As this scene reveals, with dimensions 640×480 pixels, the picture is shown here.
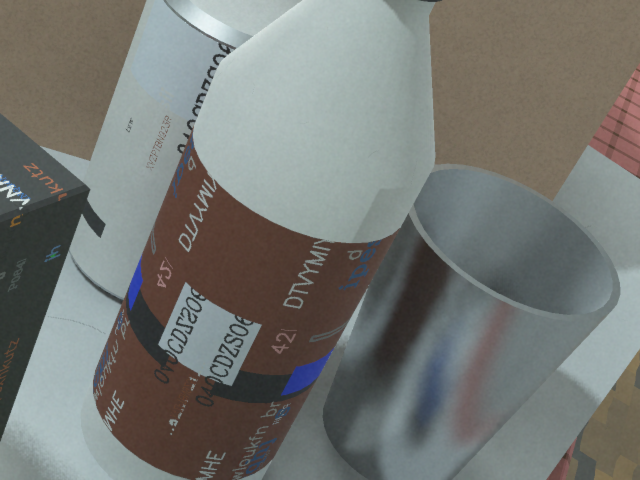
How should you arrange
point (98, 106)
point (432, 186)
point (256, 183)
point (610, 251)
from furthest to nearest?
1. point (610, 251)
2. point (98, 106)
3. point (432, 186)
4. point (256, 183)

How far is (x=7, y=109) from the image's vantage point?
494 millimetres

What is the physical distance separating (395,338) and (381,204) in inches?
3.38

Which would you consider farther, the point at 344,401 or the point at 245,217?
the point at 344,401

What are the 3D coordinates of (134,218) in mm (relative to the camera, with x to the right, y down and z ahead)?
(-66, -8, 423)

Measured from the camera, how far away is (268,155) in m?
0.307

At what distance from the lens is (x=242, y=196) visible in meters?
0.315

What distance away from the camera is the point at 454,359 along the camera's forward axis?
38.0cm

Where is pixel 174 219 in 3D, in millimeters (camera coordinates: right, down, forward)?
(-41, -6, 337)

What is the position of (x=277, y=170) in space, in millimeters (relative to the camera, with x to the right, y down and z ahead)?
(-11, -18, 308)

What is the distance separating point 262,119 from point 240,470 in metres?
0.126

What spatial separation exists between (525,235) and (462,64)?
9.5 centimetres

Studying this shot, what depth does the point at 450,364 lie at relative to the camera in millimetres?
382

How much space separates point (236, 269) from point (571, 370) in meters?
0.252

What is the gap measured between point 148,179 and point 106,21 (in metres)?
0.092

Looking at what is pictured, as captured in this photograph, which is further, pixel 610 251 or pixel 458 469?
pixel 610 251

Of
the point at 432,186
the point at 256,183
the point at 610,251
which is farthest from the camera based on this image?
the point at 610,251

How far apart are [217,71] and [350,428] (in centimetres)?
15.3

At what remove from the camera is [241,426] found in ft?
1.180

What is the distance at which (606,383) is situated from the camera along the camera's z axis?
1.755 ft

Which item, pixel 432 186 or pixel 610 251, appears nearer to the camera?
pixel 432 186

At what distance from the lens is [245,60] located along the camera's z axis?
0.318 m

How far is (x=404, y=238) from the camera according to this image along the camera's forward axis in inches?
15.04
